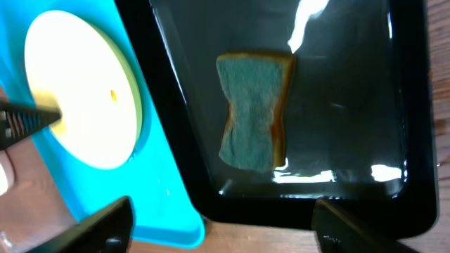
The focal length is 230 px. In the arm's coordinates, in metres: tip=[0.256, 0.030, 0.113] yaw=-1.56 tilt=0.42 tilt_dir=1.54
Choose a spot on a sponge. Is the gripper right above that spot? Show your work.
Sponge: at (255, 73)
Going straight down, the gripper lands at: (273, 126)
Error right in the image ~ -0.017 m
Error up in the image ~ 0.039 m
Image right, in the arm's axes = (cos(yaw), sin(yaw)) = (cos(-1.56), sin(-1.56)) = (0.011, -1.000)
Image up, in the arm's axes = (-sin(yaw), cos(yaw)) = (1.000, 0.011)
Move = error right * image right + error up * image up = -0.017 * (0.011, -1.000) + 0.039 * (1.000, 0.011) = (0.039, 0.017) m
New position = tip + move = (0.256, 0.030) + (0.039, 0.017) = (0.295, 0.047) m
Length of the move = sqrt(0.039**2 + 0.017**2) = 0.043 m
Lined up (within 0.02 m)? 0.043 >= 0.02, so no
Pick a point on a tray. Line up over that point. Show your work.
Tray: at (145, 179)
Going straight down, the gripper lands at: (273, 126)
Error right in the image ~ -0.168 m
Error up in the image ~ -0.120 m
Image right, in the arm's axes = (cos(yaw), sin(yaw)) = (cos(-1.56), sin(-1.56)) = (0.011, -1.000)
Image up, in the arm's axes = (-sin(yaw), cos(yaw)) = (1.000, 0.011)
Move = error right * image right + error up * image up = -0.168 * (0.011, -1.000) + (-0.120) * (1.000, 0.011) = (-0.122, 0.167) m
New position = tip + move = (0.256, 0.030) + (-0.122, 0.167) = (0.134, 0.197) m
Length of the move = sqrt((-0.122)**2 + 0.167**2) = 0.207 m
Lined up before moving (within 0.02 m)? 0.207 >= 0.02, so no
